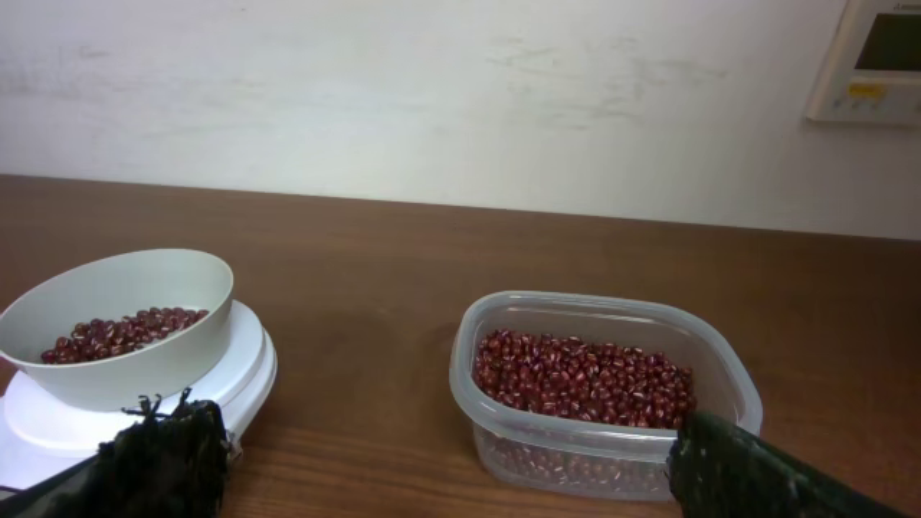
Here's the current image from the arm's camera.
* **TCP approach offset of the scale near <52, 433>:** 117 millimetres
* **Image up/down needed from the gripper's centerline for the scale near <52, 433>:** Down
* **distance, fingertips to the bowl near <146, 279>:** 317 millimetres
